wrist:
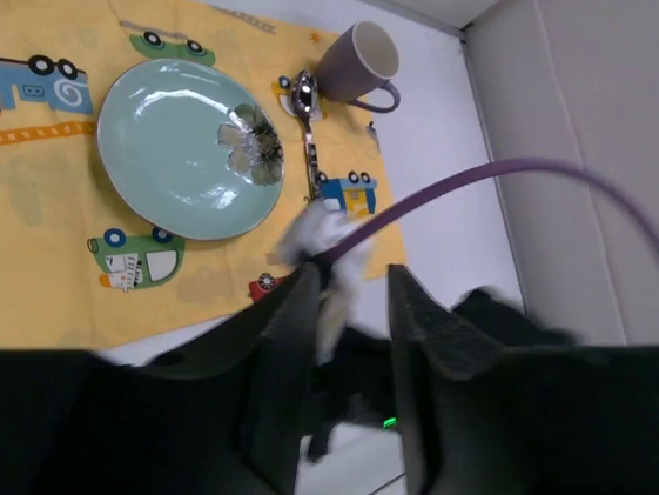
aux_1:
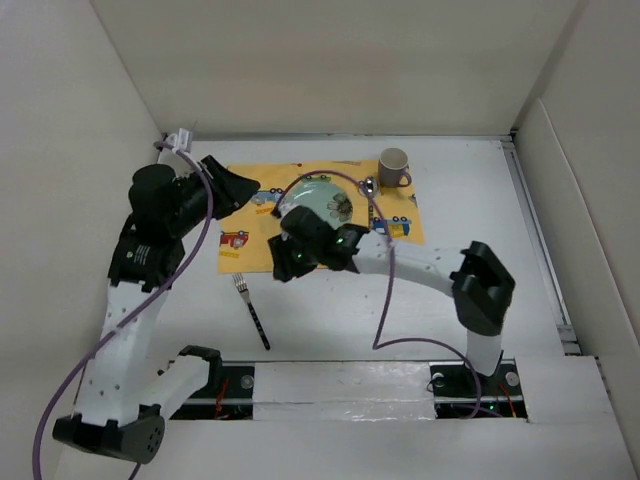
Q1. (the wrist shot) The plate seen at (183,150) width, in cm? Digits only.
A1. 19.2

